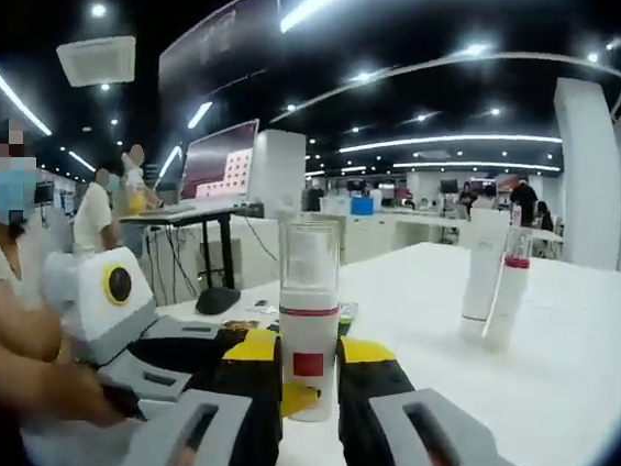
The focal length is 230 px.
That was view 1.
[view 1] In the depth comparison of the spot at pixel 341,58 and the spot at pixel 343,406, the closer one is the spot at pixel 343,406.
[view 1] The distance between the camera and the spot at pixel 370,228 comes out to 111.7 inches.
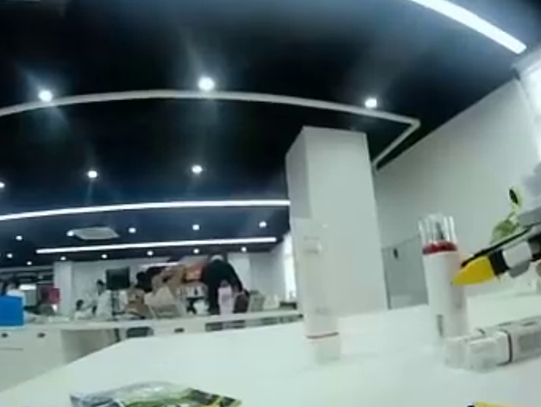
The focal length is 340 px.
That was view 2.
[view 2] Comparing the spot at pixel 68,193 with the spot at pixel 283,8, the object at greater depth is the spot at pixel 68,193.
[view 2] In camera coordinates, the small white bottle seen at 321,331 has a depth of 15.3 inches.
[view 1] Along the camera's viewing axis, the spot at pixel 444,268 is 25.7 inches out.
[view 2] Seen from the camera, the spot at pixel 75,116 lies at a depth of 117.5 inches.
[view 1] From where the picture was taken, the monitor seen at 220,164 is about 25.5 inches away.
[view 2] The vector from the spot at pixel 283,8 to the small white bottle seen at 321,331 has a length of 92.1 inches.
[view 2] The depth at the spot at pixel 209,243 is 212.9 inches.
